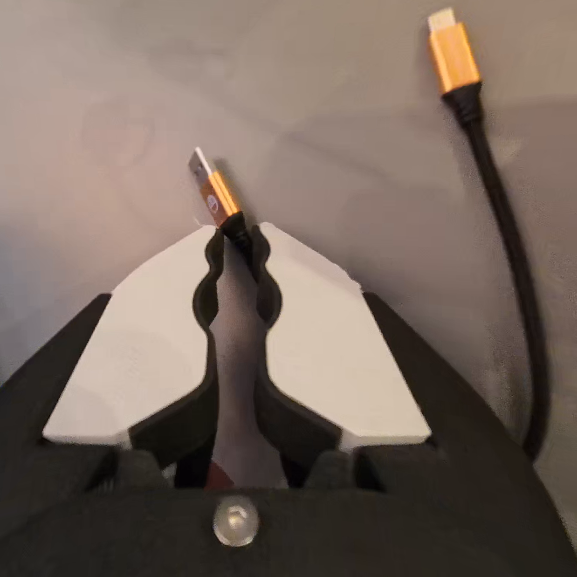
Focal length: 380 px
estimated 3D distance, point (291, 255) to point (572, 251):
9 cm
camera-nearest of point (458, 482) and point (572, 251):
Point (458, 482)
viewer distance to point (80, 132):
15 cm
